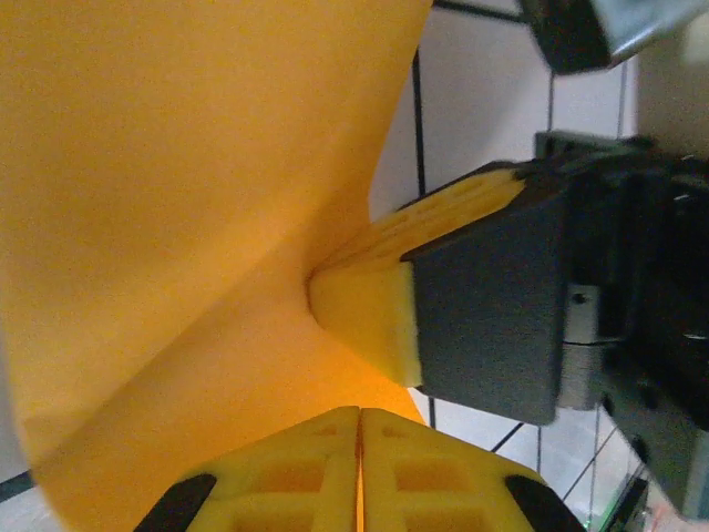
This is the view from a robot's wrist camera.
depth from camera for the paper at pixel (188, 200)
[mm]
100 millimeters from the camera.
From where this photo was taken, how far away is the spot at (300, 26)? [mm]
Roughly 112 millimeters from the viewpoint.
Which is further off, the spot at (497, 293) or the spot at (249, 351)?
I think the spot at (249, 351).
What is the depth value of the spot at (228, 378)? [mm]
The spot at (228, 378) sits about 114 millimeters away.
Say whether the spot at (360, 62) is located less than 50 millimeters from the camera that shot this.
No
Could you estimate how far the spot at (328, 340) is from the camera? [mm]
Close to 135 millimeters.
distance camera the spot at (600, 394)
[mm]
111 millimeters or so.
